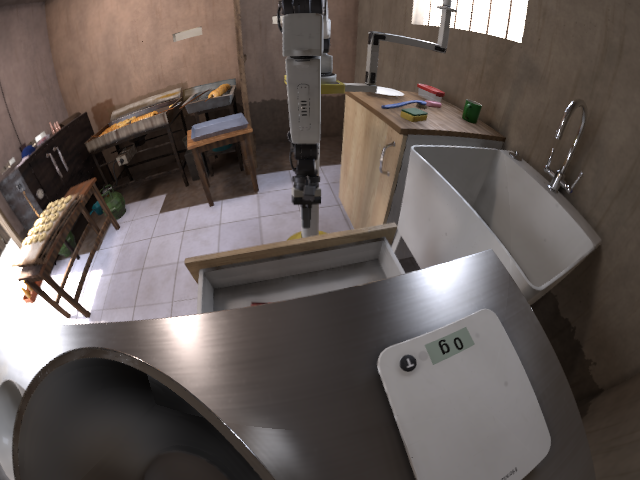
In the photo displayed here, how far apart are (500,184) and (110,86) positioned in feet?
10.797

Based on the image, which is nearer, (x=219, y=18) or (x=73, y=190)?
(x=73, y=190)

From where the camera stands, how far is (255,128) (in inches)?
94.71

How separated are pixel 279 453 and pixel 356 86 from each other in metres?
0.950

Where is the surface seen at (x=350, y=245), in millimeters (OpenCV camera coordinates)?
(78, 14, 616)

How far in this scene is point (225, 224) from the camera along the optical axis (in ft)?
5.488

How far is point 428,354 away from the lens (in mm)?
213

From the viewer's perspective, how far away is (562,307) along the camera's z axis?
0.617 m

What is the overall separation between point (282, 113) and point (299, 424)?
2692mm

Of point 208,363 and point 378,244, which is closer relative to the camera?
point 208,363

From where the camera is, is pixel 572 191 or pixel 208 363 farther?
pixel 572 191

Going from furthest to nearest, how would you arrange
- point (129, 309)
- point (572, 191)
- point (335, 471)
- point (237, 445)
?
point (129, 309) → point (572, 191) → point (335, 471) → point (237, 445)

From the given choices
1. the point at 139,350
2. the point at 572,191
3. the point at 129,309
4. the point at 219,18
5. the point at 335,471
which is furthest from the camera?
the point at 219,18

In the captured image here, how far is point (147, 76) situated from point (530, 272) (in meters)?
3.219

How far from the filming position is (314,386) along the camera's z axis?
21.0 centimetres

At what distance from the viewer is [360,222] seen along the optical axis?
4.295 ft

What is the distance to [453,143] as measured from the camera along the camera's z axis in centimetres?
78.8

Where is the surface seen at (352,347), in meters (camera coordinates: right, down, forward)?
(0.034, 0.114, 0.239)

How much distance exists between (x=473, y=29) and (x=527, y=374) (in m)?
3.374

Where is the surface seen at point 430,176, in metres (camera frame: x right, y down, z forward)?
(0.309, -0.177, 0.615)

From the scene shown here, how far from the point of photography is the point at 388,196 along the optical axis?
0.932 meters

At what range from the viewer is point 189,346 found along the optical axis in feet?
0.755

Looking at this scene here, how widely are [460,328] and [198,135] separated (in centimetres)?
185.2
